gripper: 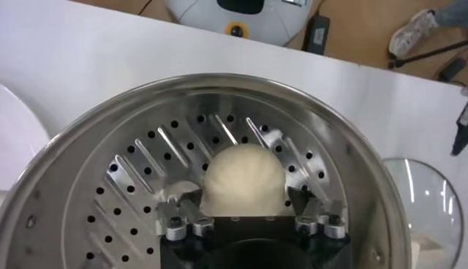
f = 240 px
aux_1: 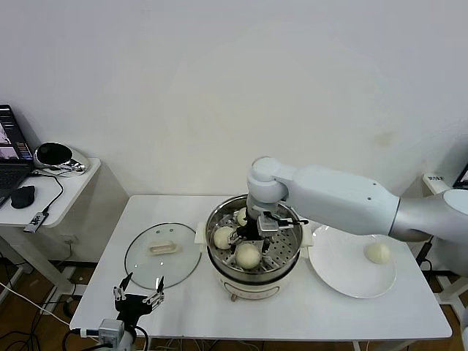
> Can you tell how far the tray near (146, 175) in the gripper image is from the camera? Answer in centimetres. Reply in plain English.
22.4 centimeters, roughly.
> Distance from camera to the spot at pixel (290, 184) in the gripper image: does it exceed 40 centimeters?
No
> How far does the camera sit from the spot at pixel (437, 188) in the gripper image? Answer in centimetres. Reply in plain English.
I'd say 43.8 centimeters.
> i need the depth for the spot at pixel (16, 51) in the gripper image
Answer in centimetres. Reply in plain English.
The depth is 32.7 centimeters.
